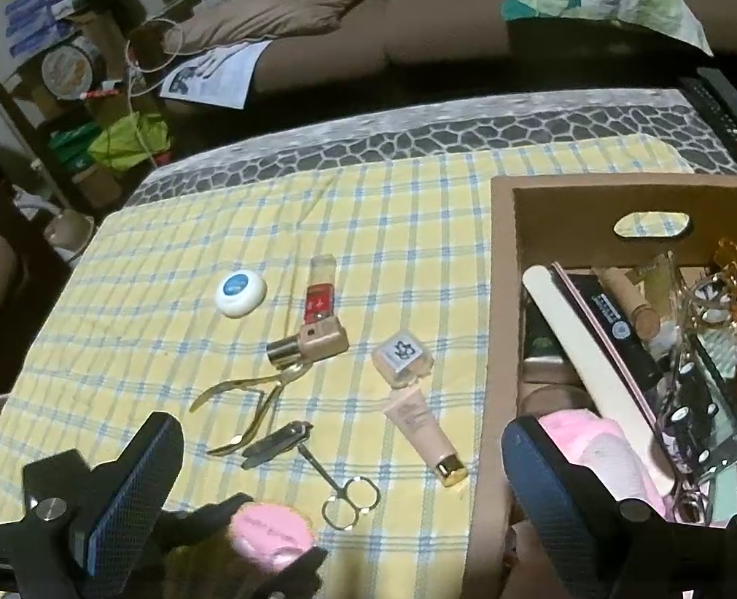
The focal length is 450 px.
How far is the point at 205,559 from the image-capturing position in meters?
0.243

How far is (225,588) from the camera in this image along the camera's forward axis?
8.99 inches

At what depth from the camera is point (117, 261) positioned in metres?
0.490

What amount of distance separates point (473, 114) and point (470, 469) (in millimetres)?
413

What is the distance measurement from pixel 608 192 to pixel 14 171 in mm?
1758

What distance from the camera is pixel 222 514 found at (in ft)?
0.805

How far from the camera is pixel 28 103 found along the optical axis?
1342mm

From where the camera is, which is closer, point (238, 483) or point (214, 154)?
point (238, 483)

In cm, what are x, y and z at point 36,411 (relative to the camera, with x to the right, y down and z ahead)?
(-34.4, 12.1, 36.4)

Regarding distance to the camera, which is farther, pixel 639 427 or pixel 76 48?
pixel 76 48

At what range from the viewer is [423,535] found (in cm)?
23.2

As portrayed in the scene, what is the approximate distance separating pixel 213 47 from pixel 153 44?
0.188m

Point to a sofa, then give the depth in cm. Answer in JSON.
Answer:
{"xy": [444, 22], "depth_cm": 82.4}

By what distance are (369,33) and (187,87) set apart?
47.8 centimetres

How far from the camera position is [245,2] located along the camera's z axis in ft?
3.091

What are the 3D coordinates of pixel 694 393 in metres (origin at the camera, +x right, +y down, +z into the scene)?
(0.153, 0.045, 0.167)

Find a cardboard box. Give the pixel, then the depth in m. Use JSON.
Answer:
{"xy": [499, 317], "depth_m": 0.209}

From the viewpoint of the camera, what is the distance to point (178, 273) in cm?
44.1

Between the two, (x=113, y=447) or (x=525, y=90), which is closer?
(x=113, y=447)
